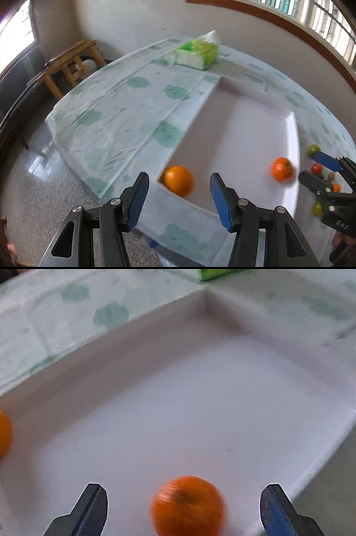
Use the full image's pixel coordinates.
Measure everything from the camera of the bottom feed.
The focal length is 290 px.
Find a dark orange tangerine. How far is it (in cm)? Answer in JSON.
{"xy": [188, 512], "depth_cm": 14.5}
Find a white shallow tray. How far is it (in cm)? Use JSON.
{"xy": [232, 359], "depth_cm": 26.5}
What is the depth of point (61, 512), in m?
0.179
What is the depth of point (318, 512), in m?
0.173
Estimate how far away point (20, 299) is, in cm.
39.1
